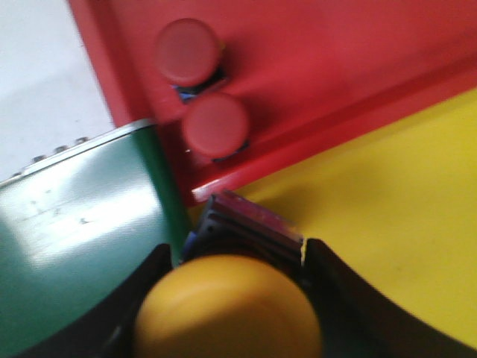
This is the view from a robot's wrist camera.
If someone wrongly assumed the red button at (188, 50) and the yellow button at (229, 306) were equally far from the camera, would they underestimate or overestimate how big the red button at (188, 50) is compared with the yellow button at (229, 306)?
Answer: Underestimate.
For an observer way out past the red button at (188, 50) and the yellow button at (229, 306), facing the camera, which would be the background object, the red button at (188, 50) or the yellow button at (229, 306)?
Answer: The yellow button.
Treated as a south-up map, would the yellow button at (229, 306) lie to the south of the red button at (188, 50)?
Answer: No.
